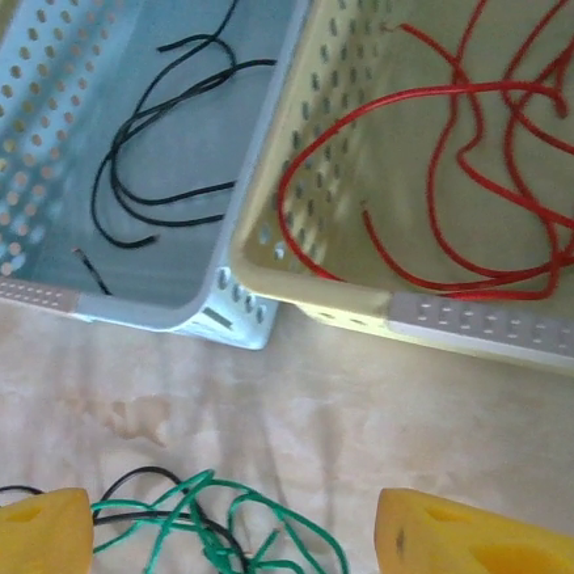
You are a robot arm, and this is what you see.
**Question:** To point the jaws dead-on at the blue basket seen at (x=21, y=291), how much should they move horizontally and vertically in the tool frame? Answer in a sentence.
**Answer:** To center the blue basket seen at (x=21, y=291) on the tool axis, the gripper moves 3.9 inches left and 0.8 inches down.

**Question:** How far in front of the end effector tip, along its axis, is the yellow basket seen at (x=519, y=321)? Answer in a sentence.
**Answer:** To be level with the yellow basket seen at (x=519, y=321), the gripper must still advance 2.5 inches.

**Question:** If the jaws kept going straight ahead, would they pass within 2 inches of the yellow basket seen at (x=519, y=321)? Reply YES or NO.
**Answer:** NO.

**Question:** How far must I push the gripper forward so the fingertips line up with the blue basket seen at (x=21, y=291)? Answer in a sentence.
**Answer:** The approach-axis offset between the TCP and the blue basket seen at (x=21, y=291) is 6.1 inches.

